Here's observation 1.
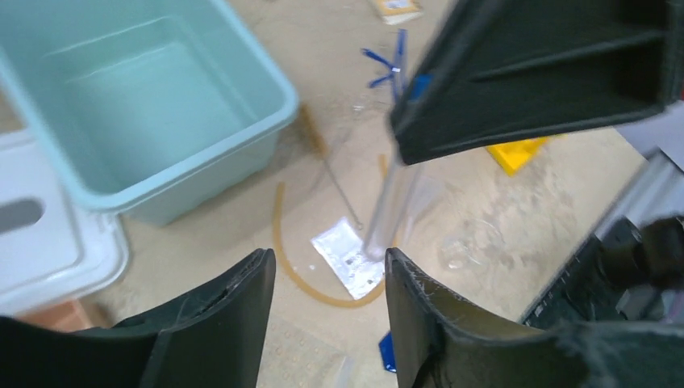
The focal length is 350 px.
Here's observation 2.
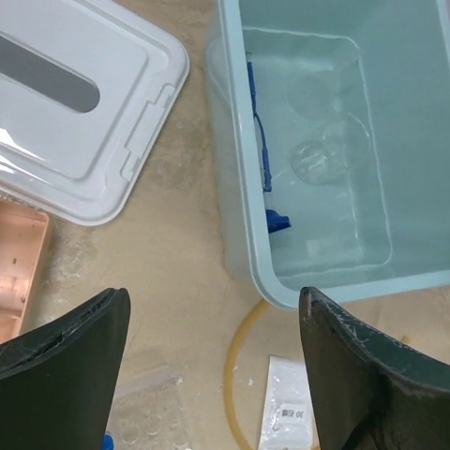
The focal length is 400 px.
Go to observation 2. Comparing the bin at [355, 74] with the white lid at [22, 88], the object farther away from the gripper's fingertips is the bin.
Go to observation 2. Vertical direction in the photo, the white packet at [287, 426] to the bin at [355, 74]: up.
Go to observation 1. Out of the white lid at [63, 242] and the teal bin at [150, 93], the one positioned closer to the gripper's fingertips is the white lid.
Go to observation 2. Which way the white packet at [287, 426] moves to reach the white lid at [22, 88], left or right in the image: left.
